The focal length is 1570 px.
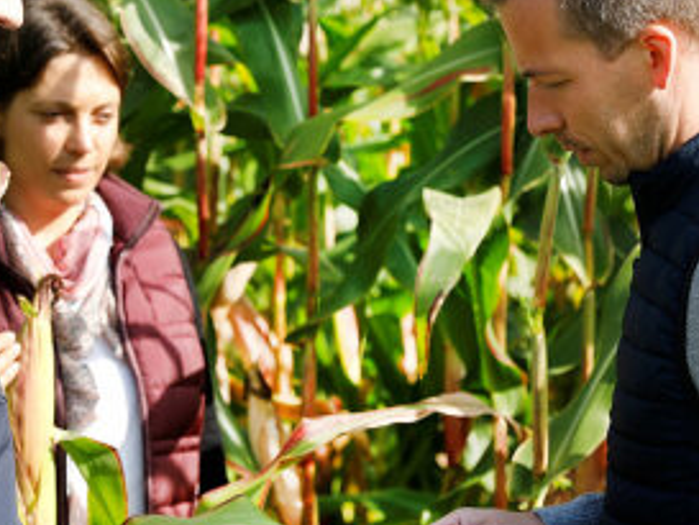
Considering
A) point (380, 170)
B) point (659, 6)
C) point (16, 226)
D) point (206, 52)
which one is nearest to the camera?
point (659, 6)

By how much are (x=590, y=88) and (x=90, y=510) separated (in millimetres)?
811

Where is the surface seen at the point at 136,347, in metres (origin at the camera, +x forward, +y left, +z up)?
(1.99, 0.27, -0.11)

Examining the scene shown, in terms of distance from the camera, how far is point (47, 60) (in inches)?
78.3

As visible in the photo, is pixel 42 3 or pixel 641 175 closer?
pixel 641 175

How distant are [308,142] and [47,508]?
69cm

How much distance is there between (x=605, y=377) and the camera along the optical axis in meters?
2.02

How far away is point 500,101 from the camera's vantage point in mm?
2278

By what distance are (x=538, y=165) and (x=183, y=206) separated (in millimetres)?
890

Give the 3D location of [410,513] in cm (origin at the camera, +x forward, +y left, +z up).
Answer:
(247, -10, -40)

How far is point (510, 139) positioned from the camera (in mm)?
2178

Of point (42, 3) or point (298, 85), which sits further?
point (298, 85)

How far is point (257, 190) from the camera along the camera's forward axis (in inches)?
90.9

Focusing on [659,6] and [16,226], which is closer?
[659,6]

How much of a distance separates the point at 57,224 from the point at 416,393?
0.81 m

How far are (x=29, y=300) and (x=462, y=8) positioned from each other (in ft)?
7.87

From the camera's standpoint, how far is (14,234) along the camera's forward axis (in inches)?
76.2

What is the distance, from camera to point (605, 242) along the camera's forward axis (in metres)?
2.23

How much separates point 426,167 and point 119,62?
473 mm

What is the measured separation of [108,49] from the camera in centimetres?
203

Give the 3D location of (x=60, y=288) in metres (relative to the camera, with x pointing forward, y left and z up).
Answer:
(1.91, 0.35, -0.03)

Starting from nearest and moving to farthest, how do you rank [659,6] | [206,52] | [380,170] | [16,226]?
[659,6] → [16,226] → [206,52] → [380,170]

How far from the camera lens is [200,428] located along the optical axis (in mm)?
2081
